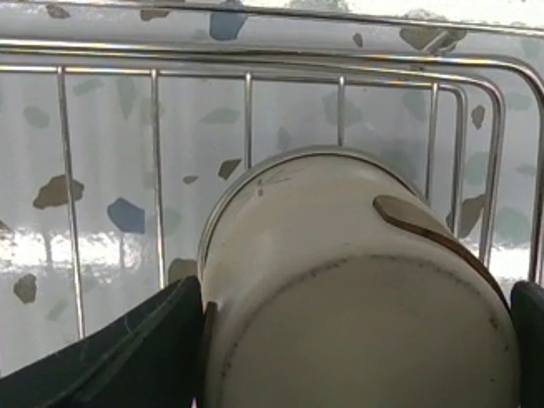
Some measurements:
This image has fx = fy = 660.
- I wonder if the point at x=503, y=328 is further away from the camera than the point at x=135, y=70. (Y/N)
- N
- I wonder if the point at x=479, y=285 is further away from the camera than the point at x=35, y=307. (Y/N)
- N
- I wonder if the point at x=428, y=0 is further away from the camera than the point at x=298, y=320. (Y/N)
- Y
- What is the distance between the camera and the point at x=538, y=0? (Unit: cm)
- The point at x=538, y=0 is at a depth of 22.6 centimeters.
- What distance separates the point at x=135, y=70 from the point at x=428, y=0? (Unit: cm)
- Measured in 3D, the distance from the point at x=135, y=70 to the point at x=428, y=0 is 10.7 centimeters.
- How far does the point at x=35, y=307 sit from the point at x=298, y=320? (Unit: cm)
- Measured point to point, the point at x=298, y=320 and the point at x=35, y=307 are 17.3 centimeters apart.
